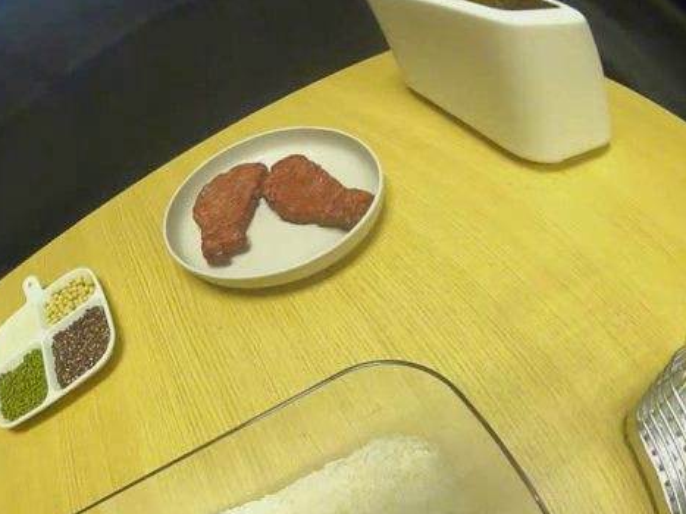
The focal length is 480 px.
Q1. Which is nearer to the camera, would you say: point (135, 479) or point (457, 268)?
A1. Point (135, 479)

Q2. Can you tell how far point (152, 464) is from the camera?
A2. 27.9 cm

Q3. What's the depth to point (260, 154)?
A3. 47.9 cm

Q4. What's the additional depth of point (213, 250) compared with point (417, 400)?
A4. 11.4 cm

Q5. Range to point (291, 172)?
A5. 44.1 cm

